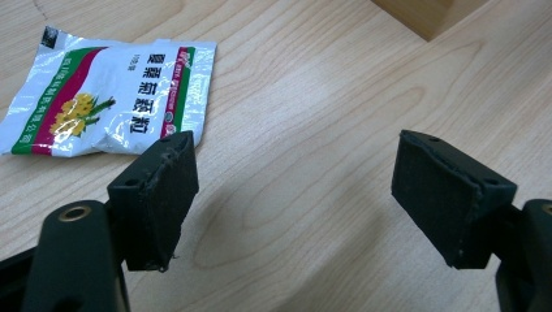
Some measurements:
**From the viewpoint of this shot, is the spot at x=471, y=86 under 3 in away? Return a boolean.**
false

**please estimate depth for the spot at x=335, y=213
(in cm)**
10.9 cm

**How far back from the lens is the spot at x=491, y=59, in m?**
0.143 m

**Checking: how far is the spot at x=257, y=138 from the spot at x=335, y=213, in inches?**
1.8 in

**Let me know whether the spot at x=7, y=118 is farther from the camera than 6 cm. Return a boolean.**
true

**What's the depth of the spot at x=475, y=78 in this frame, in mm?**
138 mm

